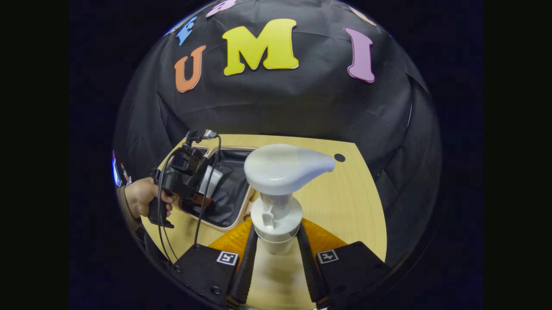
* **the pump bottle @ (276, 202) / the table @ (345, 202) distance:** 39.5 cm.
* **distance from camera to the pump bottle @ (276, 202):** 8.8 cm.
* **proximity winner the spot at (214, 209) vs the spot at (211, 76):** The spot at (214, 209).
